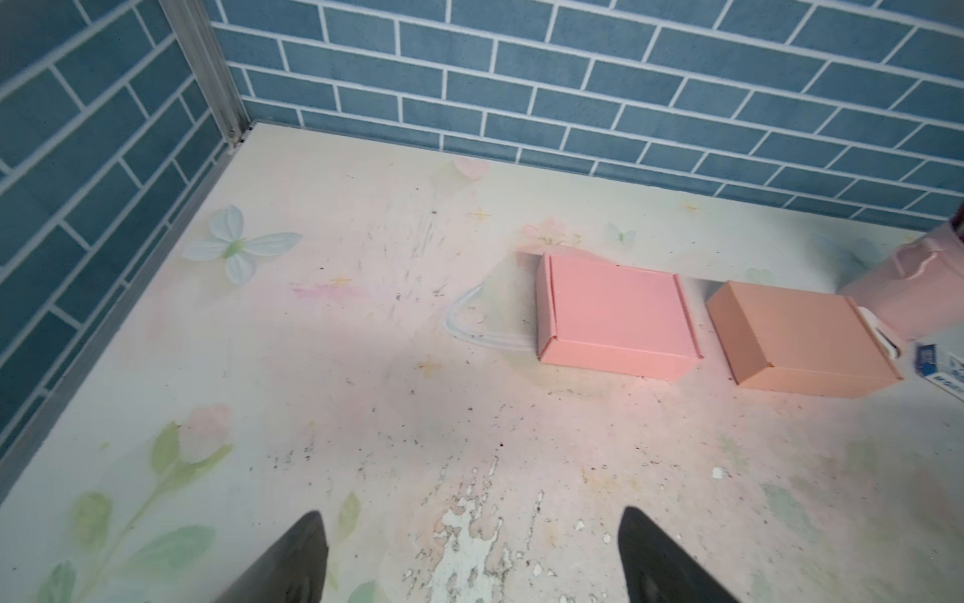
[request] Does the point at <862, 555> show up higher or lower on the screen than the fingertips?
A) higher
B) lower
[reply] B
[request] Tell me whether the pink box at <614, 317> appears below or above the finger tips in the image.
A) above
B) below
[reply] A
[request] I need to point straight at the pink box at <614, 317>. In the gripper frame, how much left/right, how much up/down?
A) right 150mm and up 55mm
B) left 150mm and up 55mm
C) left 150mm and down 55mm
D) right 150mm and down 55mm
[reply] D
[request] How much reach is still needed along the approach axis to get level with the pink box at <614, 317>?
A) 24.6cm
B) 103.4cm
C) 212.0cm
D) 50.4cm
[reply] A
